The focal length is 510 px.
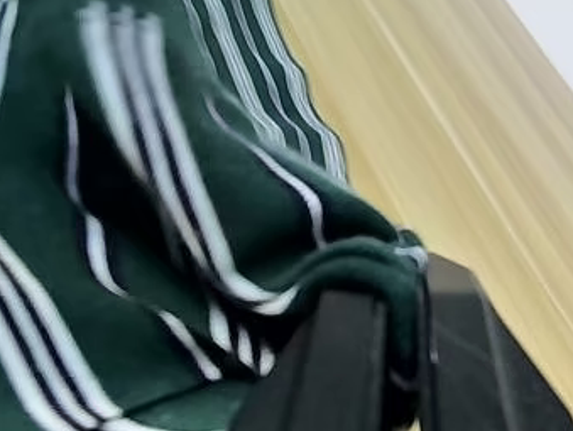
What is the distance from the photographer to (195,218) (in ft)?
0.30

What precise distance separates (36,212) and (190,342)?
3.9 cm

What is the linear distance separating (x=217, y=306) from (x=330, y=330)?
0.091ft

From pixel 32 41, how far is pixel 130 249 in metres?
0.05

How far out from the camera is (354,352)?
6.6 centimetres

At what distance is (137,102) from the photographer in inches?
3.94

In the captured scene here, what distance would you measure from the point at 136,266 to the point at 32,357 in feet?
0.07

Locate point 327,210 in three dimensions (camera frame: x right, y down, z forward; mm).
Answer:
(7, -1, 87)

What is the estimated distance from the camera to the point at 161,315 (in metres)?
0.09

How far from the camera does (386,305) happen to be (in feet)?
0.24

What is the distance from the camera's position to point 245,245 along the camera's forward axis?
8.8 centimetres

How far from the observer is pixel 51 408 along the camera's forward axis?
9.3 centimetres

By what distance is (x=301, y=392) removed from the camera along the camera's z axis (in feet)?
0.20

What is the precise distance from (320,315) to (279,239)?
20mm

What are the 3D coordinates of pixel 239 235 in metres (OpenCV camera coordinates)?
(-0.008, 0.003, 0.088)

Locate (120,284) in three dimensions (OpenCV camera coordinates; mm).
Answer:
(-29, 12, 95)

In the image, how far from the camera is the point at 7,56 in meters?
0.12
